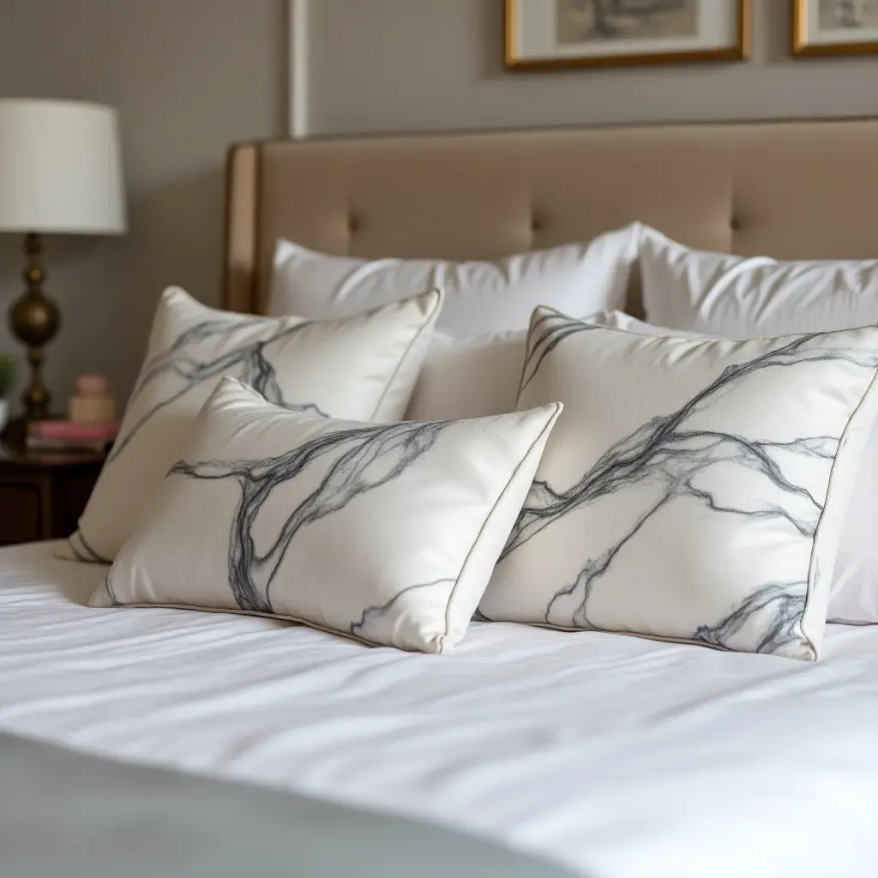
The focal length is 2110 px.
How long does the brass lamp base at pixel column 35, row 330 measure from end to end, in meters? ~0.34 meters
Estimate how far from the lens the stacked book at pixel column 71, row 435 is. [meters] ~3.65 meters
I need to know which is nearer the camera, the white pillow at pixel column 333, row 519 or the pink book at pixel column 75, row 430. The white pillow
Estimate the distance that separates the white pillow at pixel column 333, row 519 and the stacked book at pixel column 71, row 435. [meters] ~1.14 meters
